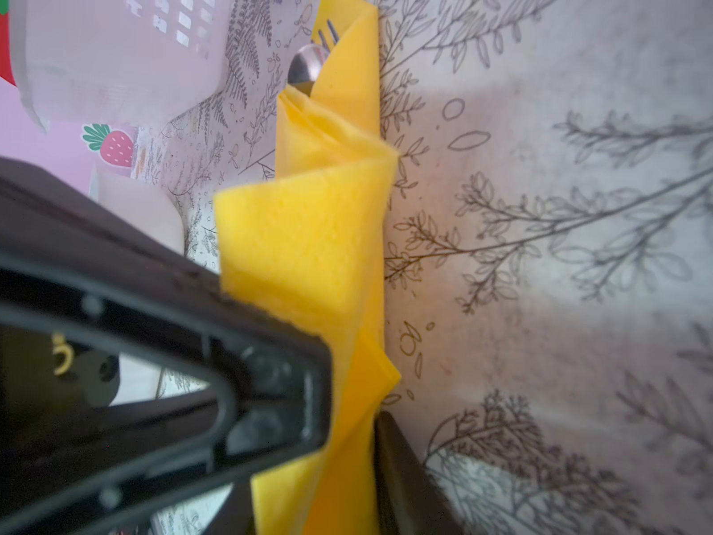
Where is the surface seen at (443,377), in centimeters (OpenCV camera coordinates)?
(2.4, 2.9, 8.7)

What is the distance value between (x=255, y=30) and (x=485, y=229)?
0.20 m

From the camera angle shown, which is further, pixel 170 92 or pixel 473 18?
pixel 170 92

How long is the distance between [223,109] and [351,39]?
0.15 m

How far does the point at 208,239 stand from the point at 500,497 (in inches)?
8.68

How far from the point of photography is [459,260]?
0.09 metres

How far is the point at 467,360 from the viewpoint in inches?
3.28

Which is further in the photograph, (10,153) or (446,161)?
(10,153)

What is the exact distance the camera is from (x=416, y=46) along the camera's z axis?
3.94 inches

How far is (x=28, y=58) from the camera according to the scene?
0.13m

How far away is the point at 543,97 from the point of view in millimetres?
74

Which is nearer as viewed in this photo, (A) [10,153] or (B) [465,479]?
(B) [465,479]

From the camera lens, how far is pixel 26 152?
1.502 feet

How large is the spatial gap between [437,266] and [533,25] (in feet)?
0.20

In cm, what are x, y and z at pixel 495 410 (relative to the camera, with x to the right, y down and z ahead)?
(3.4, 3.3, 7.8)

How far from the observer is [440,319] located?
89mm

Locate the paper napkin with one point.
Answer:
[303,241]

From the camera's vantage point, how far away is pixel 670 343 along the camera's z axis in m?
0.06
